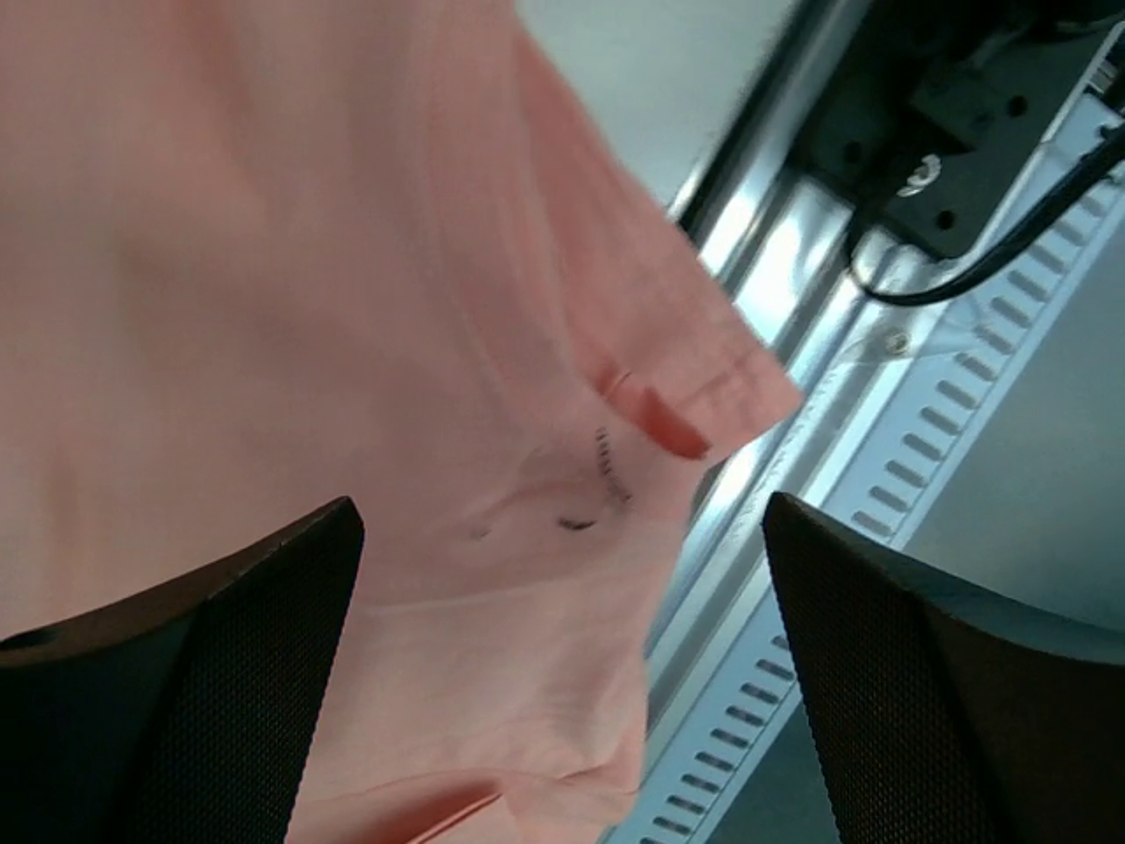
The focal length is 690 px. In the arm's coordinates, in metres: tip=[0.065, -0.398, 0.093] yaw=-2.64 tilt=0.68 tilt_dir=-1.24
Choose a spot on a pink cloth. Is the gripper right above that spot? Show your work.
Pink cloth: at (329, 250)
Where the gripper would land: (529, 431)
Offset right in the image ≈ -0.059 m
Offset up in the image ≈ 0.057 m
Image right, in the arm's axes = (cos(yaw), sin(yaw)) = (cos(-2.64), sin(-2.64)) = (-0.877, -0.481)
Image up, in the arm's axes = (-sin(yaw), cos(yaw)) = (0.481, -0.877)
Move = offset right × image right + offset up × image up = -0.059 × (-0.877, -0.481) + 0.057 × (0.481, -0.877) = (0.079, -0.022) m
Target = tip + move = (0.065, -0.398) + (0.079, -0.022) = (0.144, -0.420) m
Length of the move = √(0.079² + (-0.022)²) = 0.082 m
Lined up (within 0.02 m)? 0.082 ≥ 0.02, so no
